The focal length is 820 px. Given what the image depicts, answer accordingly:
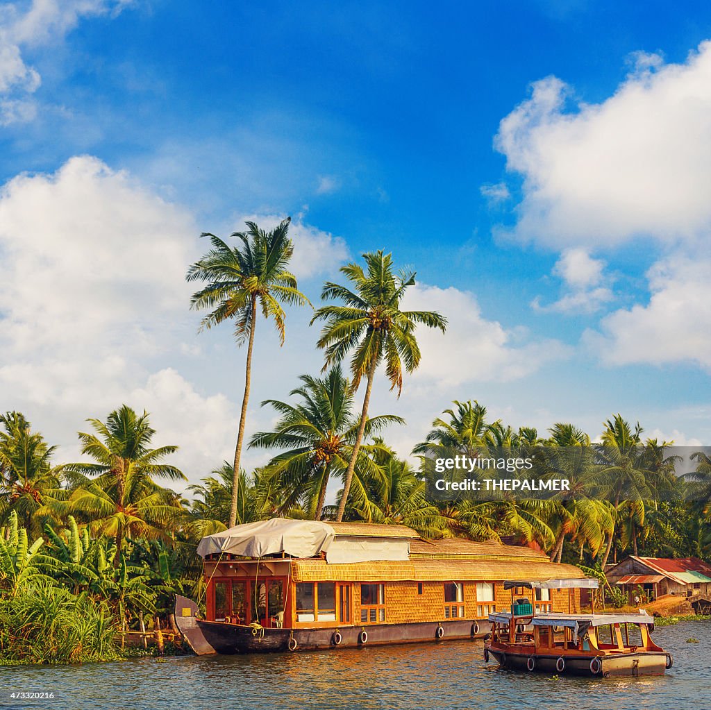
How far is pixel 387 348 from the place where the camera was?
41.5 metres

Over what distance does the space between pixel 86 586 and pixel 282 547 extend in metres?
7.11

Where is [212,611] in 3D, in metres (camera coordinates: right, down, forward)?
(-5.42, 9.71, 31.02)

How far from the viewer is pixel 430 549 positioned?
36469 mm

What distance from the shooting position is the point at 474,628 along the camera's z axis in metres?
35.6

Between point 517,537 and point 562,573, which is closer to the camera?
point 562,573

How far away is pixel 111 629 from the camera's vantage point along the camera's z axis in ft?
89.6

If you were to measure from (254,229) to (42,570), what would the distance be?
58.4ft

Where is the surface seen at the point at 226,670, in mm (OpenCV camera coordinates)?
(-3978, 9756, 25344)

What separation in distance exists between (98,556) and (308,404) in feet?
45.5

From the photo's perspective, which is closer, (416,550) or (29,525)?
(416,550)

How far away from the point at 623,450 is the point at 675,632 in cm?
2348

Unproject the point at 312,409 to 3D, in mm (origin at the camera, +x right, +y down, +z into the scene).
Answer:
(-2158, 2693, 40812)

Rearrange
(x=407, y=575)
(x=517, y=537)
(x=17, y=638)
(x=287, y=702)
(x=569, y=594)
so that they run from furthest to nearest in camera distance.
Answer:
(x=517, y=537) → (x=569, y=594) → (x=407, y=575) → (x=17, y=638) → (x=287, y=702)

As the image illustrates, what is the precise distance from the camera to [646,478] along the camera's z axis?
65.6 meters

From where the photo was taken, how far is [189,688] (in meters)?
22.2

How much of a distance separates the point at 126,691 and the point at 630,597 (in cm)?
4319

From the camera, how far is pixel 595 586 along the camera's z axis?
31.4 metres

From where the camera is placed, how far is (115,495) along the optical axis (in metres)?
39.2

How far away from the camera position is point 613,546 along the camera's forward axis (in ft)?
229

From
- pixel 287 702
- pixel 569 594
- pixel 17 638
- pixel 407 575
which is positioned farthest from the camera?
pixel 569 594

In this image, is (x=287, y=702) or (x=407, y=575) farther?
(x=407, y=575)

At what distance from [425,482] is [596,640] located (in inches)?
1067
